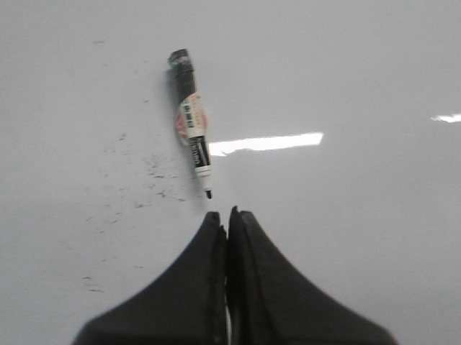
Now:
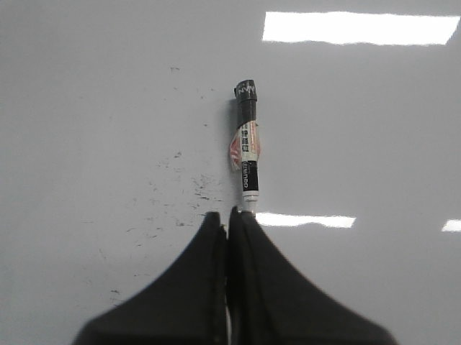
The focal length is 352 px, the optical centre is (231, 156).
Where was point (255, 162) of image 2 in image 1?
[203, 137]
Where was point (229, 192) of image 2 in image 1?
[182, 167]
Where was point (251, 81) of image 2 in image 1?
[184, 51]
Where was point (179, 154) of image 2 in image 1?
[124, 136]
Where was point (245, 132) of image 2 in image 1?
[187, 107]
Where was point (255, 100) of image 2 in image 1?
[191, 71]
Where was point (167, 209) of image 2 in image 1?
[123, 193]
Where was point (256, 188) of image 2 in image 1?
[208, 163]
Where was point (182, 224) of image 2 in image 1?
[141, 205]
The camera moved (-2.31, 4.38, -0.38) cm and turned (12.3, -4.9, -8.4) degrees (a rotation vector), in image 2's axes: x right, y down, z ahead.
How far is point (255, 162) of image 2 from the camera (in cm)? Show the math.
In image 1: (203, 137)
Lens distortion: small
Corrected for the turn = (203, 137) rotated by (-12.3, 4.9, 8.4) degrees = (231, 211)
Parallax in y = 211 - 162 = 49 px
Pixels from centre = 211 - 156 = 55 px
Depth = (focal length * move down - pixels from centre * move ahead) / parallax = (352 * 4.38 - 55 * (-0.38)) / 49 = (1541.76 - (-20.9)) / 49 = 1562.66 / 49 = 31.9 cm
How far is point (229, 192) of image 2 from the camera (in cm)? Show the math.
In image 1: (182, 167)
Lens distortion: small
Corrected for the turn = (182, 167) rotated by (-12.3, 4.9, 8.4) degrees = (205, 238)
Parallax in y = 238 - 192 = 46 px
Pixels from centre = 238 - 156 = 82 px
Depth = (focal length * move down - pixels from centre * move ahead) / parallax = (352 * 4.38 - 82 * (-0.38)) / 46 = (1541.76 - (-31.16)) / 46 = 1572.92 / 46 = 34.2 cm
